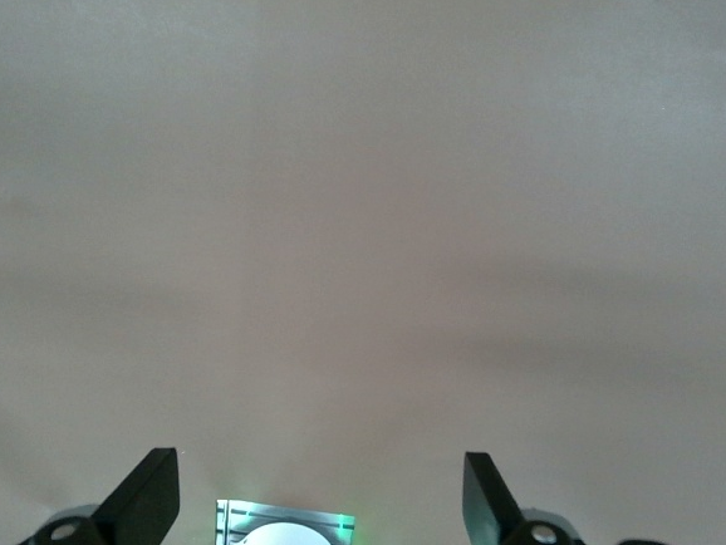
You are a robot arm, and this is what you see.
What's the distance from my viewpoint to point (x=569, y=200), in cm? approximately 54.5 centimeters
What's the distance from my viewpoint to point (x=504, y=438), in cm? approximately 63.4 centimeters
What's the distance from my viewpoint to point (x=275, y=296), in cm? approximately 58.4 centimeters
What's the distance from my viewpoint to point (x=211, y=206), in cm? approximately 55.4 centimeters
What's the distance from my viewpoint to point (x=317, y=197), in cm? approximately 54.9 centimeters
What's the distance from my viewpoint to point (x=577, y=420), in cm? approximately 62.4 centimeters
